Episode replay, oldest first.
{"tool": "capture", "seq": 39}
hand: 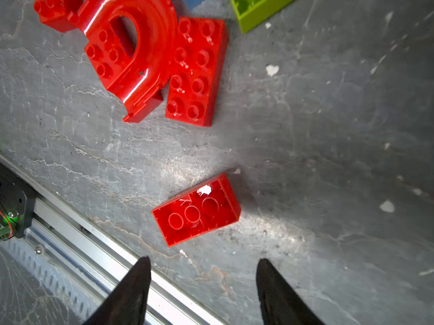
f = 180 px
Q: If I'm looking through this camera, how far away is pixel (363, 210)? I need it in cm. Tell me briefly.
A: Roughly 12.9 cm.
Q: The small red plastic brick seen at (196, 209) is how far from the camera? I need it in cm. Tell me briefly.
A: It's 13.7 cm away.
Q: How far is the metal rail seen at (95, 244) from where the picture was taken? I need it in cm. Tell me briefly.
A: It's about 19.9 cm away.
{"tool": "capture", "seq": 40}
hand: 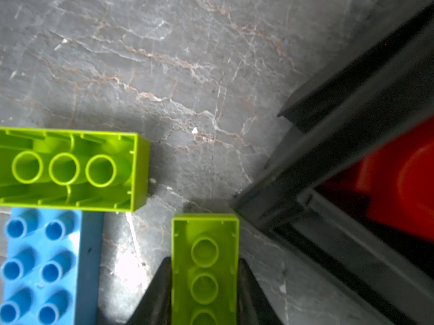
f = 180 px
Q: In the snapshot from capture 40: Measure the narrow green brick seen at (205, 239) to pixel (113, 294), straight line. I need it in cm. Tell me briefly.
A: My estimate is 5.9 cm.
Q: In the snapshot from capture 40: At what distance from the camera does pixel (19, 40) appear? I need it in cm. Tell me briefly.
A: Depth: 9.5 cm.
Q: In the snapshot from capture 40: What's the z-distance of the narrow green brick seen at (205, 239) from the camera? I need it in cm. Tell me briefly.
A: 8.5 cm from the camera.
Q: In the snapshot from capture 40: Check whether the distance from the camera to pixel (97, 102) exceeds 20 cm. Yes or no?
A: no
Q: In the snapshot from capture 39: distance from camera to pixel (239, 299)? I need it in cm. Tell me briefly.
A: Depth: 16.2 cm.
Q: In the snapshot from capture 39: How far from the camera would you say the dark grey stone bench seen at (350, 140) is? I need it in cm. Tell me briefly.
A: Looks like 12.4 cm.
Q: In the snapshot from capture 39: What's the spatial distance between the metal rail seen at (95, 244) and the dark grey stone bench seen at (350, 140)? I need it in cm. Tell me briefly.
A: Just about 25.8 cm.
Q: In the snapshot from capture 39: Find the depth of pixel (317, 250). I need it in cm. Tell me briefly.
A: Roughly 14.0 cm.
